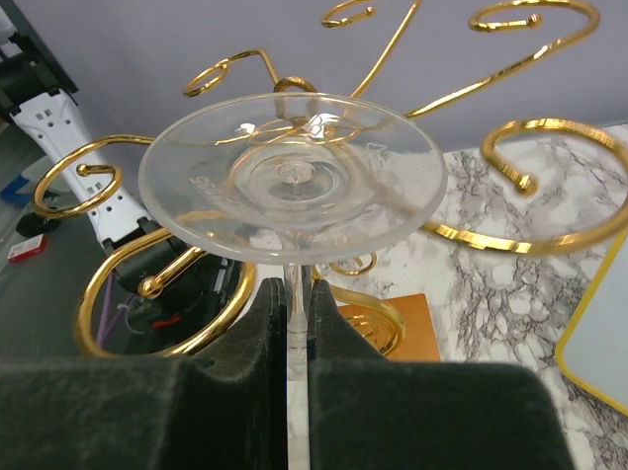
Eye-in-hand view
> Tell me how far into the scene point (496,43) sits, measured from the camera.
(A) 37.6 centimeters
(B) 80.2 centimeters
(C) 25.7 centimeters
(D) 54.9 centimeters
D
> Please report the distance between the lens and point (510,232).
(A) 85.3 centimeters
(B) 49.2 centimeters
B
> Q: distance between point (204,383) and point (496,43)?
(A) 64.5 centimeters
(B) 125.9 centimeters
A
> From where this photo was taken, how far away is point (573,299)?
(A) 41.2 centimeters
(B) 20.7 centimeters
A
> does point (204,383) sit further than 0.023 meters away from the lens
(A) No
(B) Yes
B
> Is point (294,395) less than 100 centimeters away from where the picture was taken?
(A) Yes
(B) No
A
